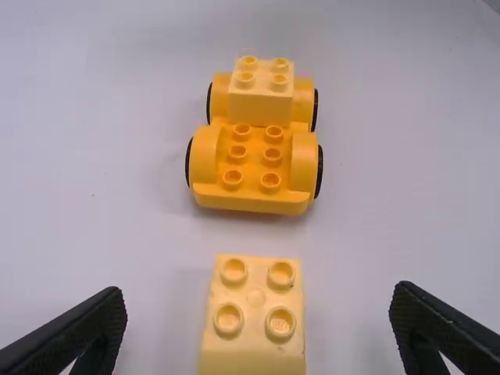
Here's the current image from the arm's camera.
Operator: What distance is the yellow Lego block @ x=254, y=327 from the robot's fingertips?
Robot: It's 0.9cm.
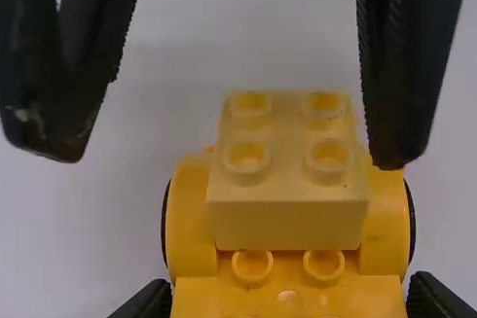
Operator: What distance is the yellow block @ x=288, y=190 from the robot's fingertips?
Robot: It's 3.3cm.
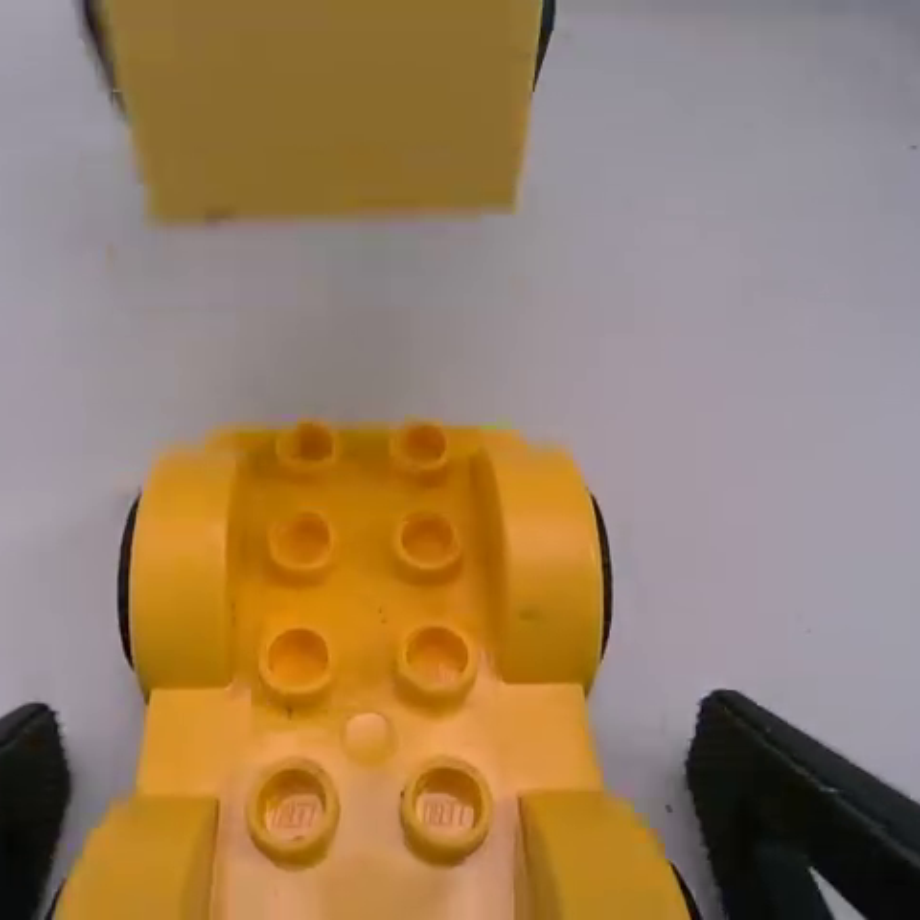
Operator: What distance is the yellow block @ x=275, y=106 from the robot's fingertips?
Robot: It's 7.3cm.
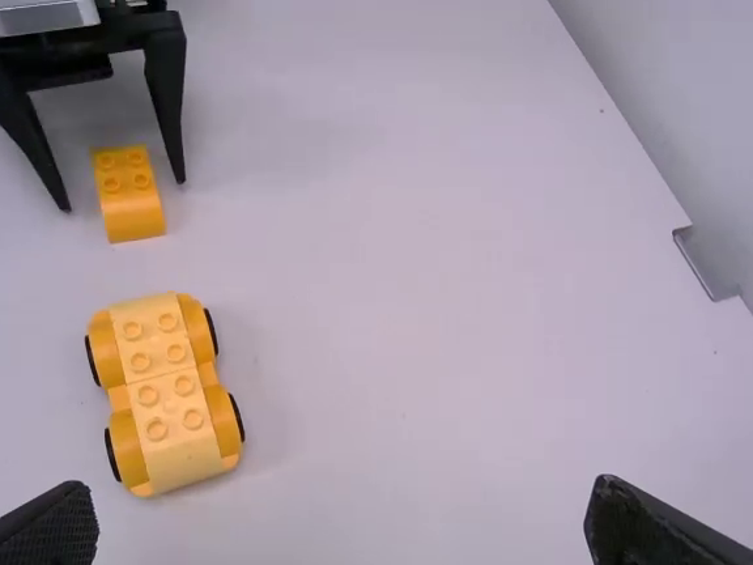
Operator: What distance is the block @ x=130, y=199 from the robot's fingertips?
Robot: It's 24.3cm.
